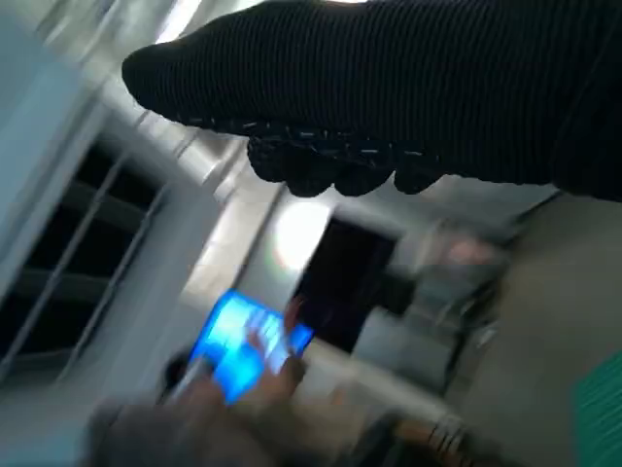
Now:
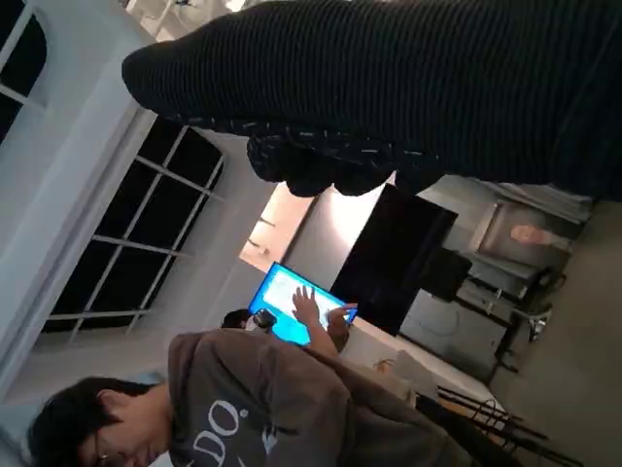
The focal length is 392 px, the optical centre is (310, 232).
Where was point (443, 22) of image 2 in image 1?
on the gripper
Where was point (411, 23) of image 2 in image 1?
on the gripper
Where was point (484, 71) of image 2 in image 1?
on the gripper
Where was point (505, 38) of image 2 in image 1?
on the gripper
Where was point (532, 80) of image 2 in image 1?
on the gripper
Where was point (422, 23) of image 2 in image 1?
on the gripper
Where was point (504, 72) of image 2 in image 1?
on the gripper
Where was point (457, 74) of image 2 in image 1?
on the gripper
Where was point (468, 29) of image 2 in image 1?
on the gripper
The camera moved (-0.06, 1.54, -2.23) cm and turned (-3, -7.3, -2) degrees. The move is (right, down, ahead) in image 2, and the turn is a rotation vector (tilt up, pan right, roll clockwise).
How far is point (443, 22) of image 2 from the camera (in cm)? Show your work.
In image 1: it moves with the camera, so can't triangulate
Estimated depth ≈ 5.9 cm
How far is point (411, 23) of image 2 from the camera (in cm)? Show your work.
In image 1: it moves with the camera, so can't triangulate
Estimated depth ≈ 6.1 cm
